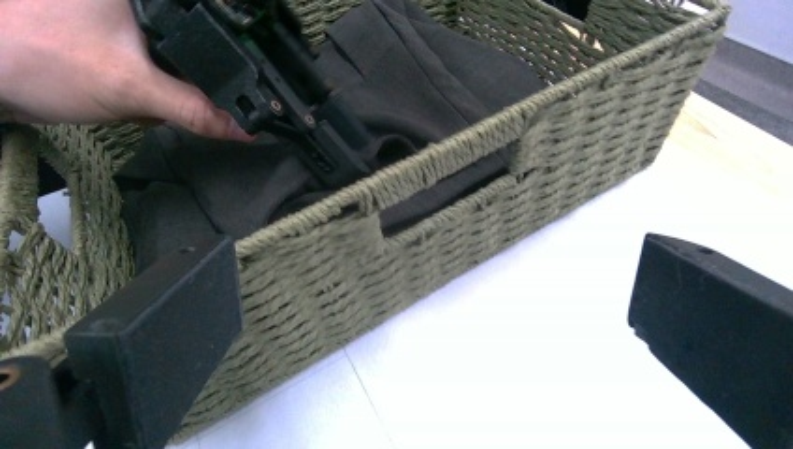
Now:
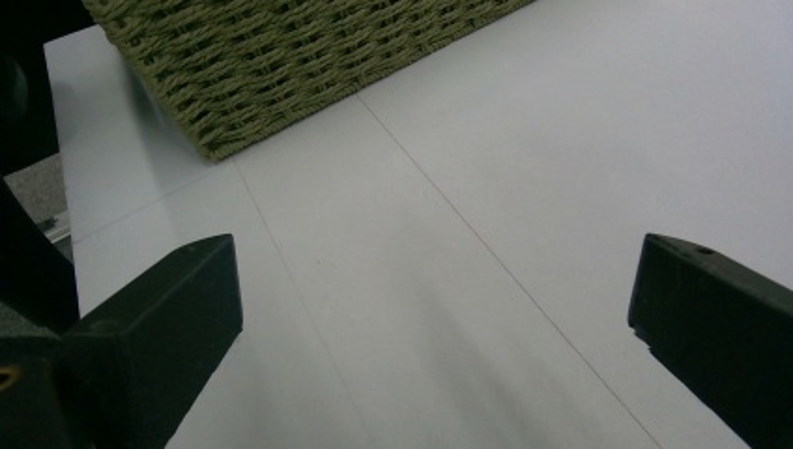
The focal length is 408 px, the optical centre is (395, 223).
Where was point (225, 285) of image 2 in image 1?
on the gripper
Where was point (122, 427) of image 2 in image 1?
on the gripper
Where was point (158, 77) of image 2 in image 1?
hidden
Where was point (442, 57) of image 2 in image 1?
[441, 300]
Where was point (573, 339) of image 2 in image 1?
out of view
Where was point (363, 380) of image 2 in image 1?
out of view
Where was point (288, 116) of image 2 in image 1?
[263, 388]
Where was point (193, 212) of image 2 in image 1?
out of view
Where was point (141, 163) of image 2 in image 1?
hidden
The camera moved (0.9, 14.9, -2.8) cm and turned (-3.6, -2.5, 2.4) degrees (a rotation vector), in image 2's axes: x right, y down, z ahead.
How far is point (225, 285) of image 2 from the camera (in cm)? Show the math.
Same point in image 1: it moves with the camera, so can't triangulate
Estimated depth ≈ 8.3 cm
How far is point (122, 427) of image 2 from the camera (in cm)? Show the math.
Same point in image 1: it moves with the camera, so can't triangulate
Estimated depth ≈ 5.8 cm
